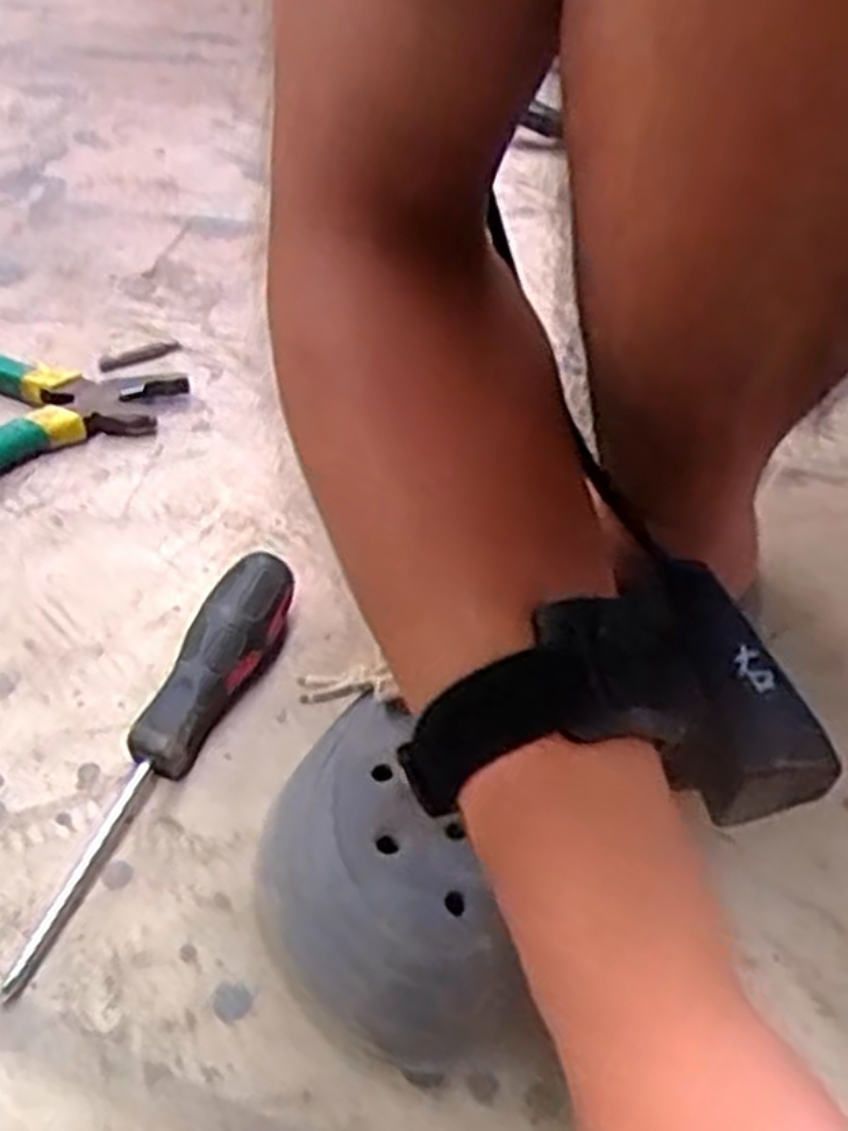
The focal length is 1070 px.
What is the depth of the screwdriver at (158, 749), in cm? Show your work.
Edge pixels: (278, 557), (11, 1004)
True size across the line of sight ≈ 20.4 cm
Apparent size = √((278 - 11)² + (1004 - 557)²) = 521 px
Distance = focal length · true size / apparent size = 1070 · 20.4 / 521 = 41.9 cm
